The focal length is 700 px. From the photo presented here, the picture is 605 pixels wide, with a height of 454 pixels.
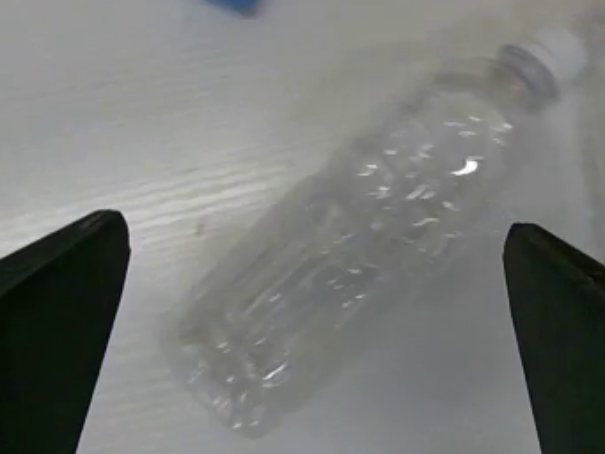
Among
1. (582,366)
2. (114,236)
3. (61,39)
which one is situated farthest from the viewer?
(61,39)

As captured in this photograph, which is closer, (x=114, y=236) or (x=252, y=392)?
(x=114, y=236)

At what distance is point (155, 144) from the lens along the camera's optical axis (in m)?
0.31

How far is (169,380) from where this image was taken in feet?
1.04

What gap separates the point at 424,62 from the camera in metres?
0.32

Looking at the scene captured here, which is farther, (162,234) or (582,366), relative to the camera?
(162,234)

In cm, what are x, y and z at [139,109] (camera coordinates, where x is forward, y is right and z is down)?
(31.4, -7.3, -5.3)

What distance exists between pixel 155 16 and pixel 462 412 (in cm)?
22.7

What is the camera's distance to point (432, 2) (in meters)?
0.32

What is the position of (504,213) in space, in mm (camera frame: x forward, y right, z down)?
(319, 93, -6)

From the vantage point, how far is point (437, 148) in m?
0.32

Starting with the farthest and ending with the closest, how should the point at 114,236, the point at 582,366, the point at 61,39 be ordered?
the point at 61,39 → the point at 114,236 → the point at 582,366

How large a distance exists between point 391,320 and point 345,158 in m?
0.08

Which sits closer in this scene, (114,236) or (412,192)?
(114,236)

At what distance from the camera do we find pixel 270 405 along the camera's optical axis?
31.9 cm

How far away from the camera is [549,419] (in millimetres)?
118

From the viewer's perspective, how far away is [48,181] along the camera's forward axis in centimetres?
31.4

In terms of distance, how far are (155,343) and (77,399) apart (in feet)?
0.62

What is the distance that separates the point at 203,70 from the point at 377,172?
92 mm

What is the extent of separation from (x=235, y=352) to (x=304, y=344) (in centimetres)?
3.1

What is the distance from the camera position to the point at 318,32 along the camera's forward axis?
1.030 ft

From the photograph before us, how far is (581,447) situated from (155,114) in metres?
0.25

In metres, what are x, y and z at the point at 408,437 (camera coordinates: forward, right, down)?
(0.321, 0.048, 0.094)
